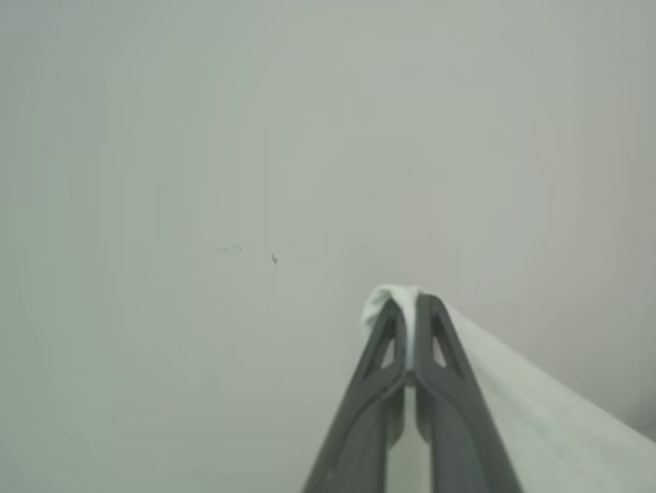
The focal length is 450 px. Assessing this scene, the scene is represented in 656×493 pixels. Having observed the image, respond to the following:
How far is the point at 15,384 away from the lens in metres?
0.41

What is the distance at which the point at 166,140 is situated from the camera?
41.9cm

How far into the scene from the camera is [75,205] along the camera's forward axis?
41.0 cm

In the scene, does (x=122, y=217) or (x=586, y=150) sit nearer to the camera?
(x=122, y=217)

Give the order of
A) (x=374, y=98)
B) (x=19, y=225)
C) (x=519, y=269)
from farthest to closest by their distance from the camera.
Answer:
(x=519, y=269) → (x=374, y=98) → (x=19, y=225)

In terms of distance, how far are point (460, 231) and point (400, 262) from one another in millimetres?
77

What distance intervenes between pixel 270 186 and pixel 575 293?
0.39m

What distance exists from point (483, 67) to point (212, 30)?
0.867 ft

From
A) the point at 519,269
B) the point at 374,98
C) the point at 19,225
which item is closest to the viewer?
the point at 19,225

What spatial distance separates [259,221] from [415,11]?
0.26 m

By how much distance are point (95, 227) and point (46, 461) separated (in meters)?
0.22

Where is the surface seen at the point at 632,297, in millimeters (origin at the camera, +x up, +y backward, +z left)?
(-64, -532, -406)

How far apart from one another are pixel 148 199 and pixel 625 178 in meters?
0.53

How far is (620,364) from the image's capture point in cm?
53.8

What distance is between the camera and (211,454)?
1.457 feet

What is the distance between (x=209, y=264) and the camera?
0.43m

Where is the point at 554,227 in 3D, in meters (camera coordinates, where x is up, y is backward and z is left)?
(0.025, -0.499, -0.269)

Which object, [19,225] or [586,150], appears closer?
[19,225]

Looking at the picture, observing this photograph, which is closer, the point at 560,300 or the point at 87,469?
the point at 87,469

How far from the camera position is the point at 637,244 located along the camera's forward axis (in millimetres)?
525

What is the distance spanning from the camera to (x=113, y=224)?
0.42m

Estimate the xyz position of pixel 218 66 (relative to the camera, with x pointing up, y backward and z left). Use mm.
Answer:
(154, -423, 92)

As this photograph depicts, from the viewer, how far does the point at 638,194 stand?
52.0cm
